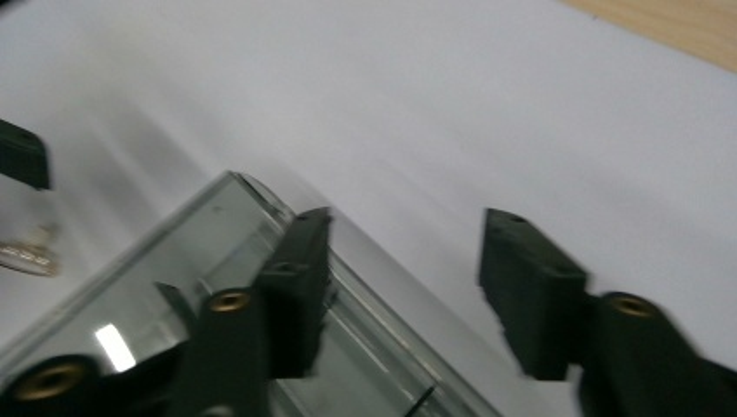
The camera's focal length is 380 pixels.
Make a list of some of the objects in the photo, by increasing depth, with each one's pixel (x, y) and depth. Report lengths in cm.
small metal object: [49, 383], 6.7 cm
small metal object: [637, 308], 8.5 cm
small metal object: [235, 301], 8.7 cm
clear glass container: [369, 364], 16.9 cm
small metal object: [30, 256], 21.8 cm

